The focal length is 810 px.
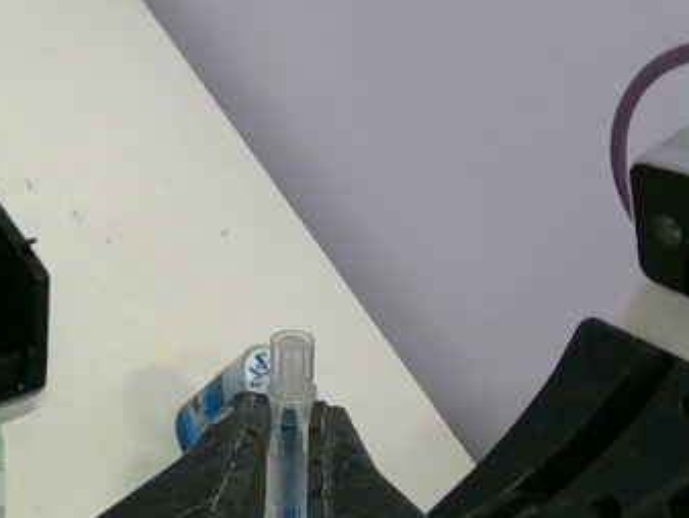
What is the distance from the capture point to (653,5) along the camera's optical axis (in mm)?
667

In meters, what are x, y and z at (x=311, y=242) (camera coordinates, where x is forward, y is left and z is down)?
(0.780, 0.032, -0.015)

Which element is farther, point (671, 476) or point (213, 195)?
point (213, 195)

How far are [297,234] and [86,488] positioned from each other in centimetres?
38.3

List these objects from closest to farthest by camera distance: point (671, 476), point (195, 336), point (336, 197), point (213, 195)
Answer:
point (671, 476) → point (195, 336) → point (213, 195) → point (336, 197)

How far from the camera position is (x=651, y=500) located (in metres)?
0.178

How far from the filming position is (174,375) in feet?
1.748

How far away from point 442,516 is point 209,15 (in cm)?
74.9

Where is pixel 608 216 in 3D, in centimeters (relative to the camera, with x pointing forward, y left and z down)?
(70.3, -22.6, -3.6)

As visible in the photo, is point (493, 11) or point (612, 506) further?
point (493, 11)

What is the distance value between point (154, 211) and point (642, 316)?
47.0cm

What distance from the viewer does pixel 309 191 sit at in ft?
2.711

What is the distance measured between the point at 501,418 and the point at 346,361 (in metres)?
0.180

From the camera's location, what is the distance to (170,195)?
2.174 feet

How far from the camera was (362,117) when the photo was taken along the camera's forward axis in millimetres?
791

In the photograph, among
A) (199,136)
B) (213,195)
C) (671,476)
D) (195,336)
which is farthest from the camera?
(199,136)

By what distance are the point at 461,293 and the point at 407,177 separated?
0.400ft

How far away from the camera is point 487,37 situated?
2.390 feet

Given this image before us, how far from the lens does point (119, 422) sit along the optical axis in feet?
1.558

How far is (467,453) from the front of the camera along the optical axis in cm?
78.9

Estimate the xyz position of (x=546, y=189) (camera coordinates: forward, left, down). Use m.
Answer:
(0.723, -0.178, -0.060)

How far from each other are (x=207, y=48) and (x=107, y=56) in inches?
6.12

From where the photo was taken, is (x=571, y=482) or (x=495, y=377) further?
(x=495, y=377)
